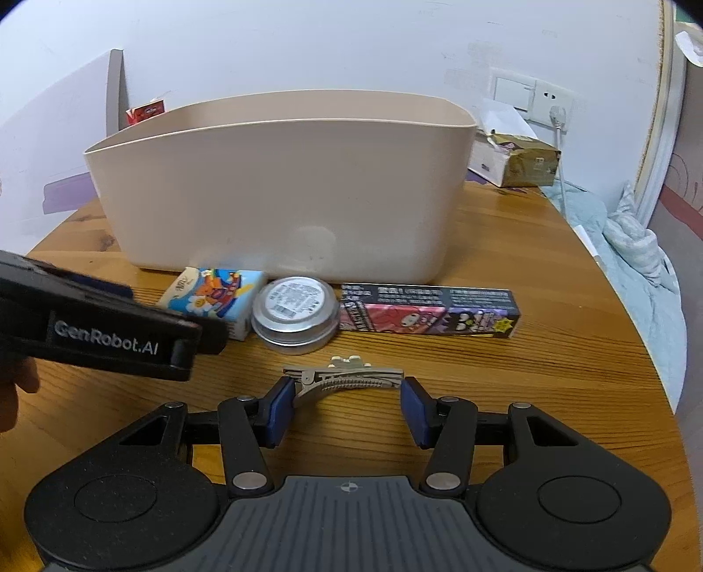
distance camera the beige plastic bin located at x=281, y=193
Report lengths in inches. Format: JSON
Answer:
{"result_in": 6.3}
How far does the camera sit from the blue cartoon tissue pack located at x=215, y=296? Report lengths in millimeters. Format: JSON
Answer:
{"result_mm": 191}
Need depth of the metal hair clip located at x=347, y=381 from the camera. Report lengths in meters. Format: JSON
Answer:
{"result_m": 0.160}
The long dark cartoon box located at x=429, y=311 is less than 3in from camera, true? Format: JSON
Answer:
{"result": false}
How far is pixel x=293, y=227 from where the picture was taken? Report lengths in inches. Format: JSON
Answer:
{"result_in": 6.9}
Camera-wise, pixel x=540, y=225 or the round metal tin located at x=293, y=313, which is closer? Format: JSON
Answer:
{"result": "round metal tin located at x=293, y=313"}
